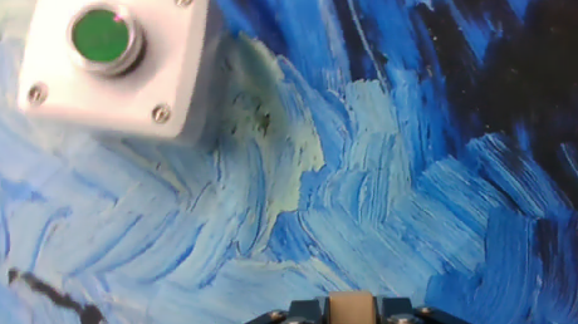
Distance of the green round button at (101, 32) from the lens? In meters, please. 0.222 meters
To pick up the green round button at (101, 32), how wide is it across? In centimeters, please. 2.0 centimeters
